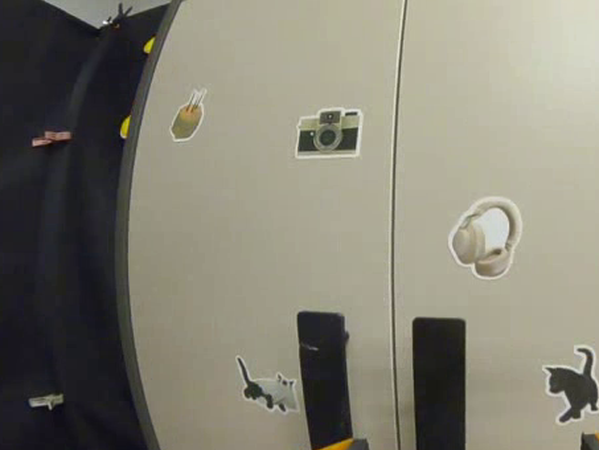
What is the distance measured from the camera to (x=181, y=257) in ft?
1.184

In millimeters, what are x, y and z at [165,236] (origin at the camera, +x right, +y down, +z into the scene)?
(-124, 9, 373)

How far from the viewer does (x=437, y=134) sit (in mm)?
264

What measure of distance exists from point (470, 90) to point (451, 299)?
160 millimetres

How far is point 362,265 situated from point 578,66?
215 millimetres

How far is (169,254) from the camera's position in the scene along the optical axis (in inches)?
14.51

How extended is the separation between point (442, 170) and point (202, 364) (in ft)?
0.864

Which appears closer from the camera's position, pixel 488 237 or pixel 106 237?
pixel 488 237

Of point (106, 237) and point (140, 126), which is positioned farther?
point (106, 237)

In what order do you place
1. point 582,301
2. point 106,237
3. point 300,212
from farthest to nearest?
point 106,237 > point 300,212 > point 582,301

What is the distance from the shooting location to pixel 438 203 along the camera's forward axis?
259 mm

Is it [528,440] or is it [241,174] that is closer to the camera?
[528,440]

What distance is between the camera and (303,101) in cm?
31.7

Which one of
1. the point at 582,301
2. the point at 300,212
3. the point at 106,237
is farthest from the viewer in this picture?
the point at 106,237

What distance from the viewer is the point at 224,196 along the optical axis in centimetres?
34.3

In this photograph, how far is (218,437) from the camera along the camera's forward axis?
33.8 centimetres

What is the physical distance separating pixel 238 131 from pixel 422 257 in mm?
190

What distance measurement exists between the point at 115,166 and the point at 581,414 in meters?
1.001

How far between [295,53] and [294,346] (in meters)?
0.258

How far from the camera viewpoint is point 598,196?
8.26 inches

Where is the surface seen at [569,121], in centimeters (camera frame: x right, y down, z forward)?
(16.5, -8.1, 22.3)

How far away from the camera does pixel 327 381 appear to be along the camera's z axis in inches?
10.39

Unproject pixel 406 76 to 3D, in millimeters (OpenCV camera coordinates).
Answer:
(68, -121, 280)
